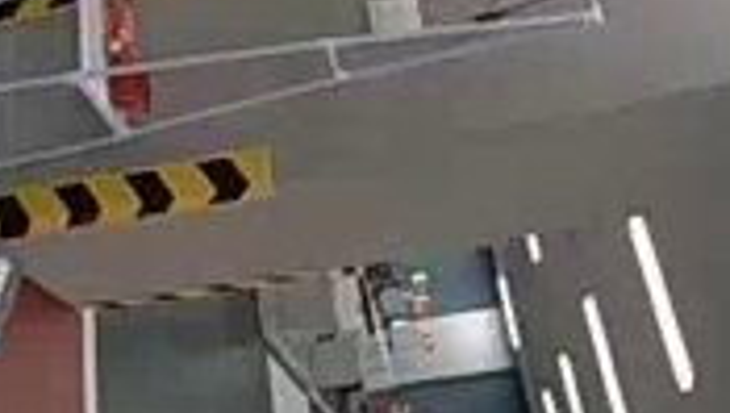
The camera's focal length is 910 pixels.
The spot at pixel (427, 185) sits 237 cm from the camera.
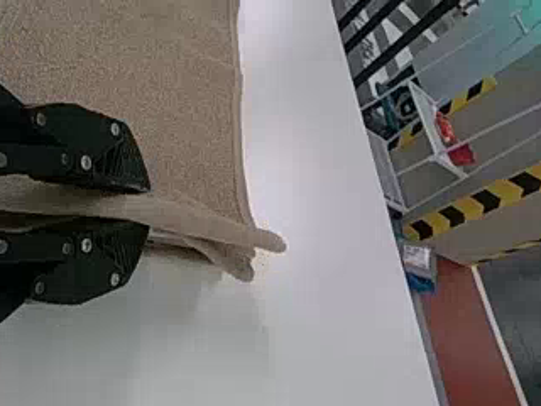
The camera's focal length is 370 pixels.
The towel at (164, 102) sits 29 cm from the camera.
